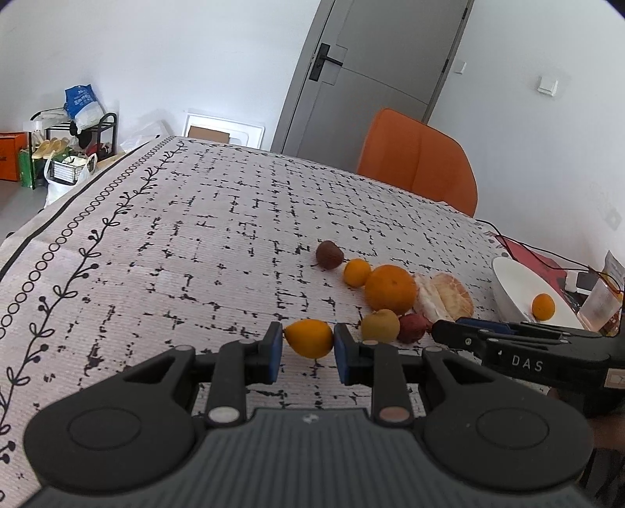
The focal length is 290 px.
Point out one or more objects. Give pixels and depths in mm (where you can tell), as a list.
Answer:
- patterned tablecloth (195, 242): 225 mm
- orange chair (418, 160): 826 mm
- small yellow-orange fruit (308, 338): 143 mm
- small orange (356, 272): 240 mm
- plastic cup (598, 308)

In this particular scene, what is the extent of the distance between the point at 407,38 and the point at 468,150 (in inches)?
31.01

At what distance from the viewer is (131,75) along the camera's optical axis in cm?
119.6

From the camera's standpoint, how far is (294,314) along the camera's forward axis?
0.666 ft

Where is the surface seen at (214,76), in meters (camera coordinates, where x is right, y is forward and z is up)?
(-0.534, 1.321, 1.032)

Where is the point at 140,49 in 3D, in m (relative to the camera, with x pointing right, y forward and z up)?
(-0.976, 1.113, 1.212)

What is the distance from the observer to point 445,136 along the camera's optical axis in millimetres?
837

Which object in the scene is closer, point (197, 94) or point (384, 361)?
point (384, 361)

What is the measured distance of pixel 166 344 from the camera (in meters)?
0.146

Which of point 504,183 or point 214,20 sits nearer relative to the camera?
point 504,183

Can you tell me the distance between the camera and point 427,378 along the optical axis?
0.084 metres

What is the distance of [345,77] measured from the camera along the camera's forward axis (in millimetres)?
1405

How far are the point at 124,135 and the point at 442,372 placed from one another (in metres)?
1.950

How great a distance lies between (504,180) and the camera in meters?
1.013

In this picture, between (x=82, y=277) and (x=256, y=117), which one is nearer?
(x=82, y=277)

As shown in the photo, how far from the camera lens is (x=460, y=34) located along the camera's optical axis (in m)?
1.226

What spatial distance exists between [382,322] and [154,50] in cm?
181.6

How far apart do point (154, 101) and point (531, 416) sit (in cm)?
187.3
